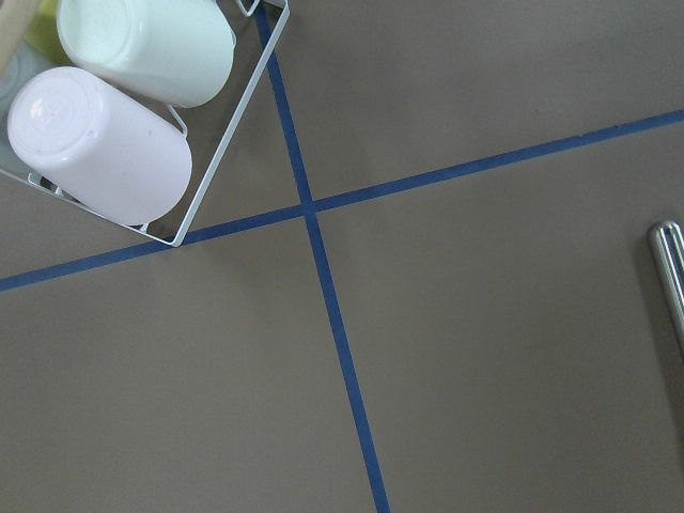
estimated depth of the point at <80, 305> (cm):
40.7
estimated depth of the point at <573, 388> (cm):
39.1
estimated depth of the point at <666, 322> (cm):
39.6
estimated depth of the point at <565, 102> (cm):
41.7
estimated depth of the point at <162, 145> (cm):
29.8
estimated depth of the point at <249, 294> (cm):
40.5
